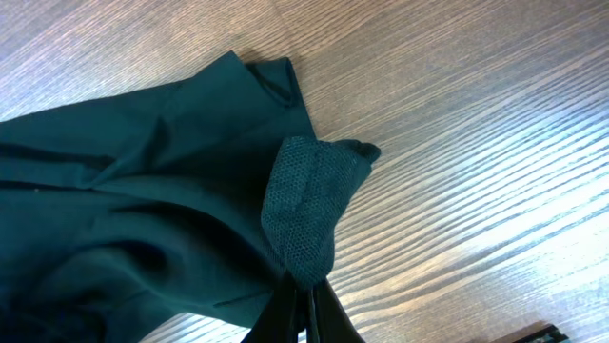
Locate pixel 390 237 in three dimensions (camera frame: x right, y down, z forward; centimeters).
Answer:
(8.8, 6.6, 30.4)

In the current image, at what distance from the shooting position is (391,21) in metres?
0.274

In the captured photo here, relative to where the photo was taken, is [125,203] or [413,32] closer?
[413,32]

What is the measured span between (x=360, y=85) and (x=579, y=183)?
22.5 cm

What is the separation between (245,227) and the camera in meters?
0.295

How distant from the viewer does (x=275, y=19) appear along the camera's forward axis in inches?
11.01

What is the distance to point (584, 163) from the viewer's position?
11.13 inches

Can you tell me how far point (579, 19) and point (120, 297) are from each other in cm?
51.6

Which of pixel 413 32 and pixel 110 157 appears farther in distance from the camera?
pixel 110 157

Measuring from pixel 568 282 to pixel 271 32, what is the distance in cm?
37.4

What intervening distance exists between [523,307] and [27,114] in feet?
1.753

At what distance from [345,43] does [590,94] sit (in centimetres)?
22.3

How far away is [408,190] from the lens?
296 mm

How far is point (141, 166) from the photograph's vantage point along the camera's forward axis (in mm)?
307

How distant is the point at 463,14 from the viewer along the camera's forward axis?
0.884 ft

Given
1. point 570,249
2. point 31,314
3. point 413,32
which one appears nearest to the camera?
point 413,32

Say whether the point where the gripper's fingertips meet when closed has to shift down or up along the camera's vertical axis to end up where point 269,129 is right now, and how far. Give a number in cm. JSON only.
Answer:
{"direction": "up", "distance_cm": 7.4}

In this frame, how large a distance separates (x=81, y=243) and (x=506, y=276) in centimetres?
43.8

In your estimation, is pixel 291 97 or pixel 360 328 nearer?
pixel 291 97

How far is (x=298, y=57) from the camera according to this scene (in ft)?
0.930

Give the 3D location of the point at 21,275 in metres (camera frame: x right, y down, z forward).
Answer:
(-0.307, 0.115, 0.335)

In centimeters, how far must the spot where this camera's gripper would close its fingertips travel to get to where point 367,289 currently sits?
24.5

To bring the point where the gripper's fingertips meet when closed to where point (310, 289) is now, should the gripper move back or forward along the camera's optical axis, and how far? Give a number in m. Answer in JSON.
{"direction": "back", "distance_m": 0.018}

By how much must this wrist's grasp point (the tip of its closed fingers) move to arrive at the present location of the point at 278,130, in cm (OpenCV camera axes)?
(-2.2, -7.3, 20.1)

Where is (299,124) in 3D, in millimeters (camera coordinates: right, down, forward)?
(-2, -43, 292)

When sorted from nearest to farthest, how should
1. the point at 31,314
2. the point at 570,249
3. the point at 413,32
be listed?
the point at 413,32 → the point at 570,249 → the point at 31,314

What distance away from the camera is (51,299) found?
0.337 m
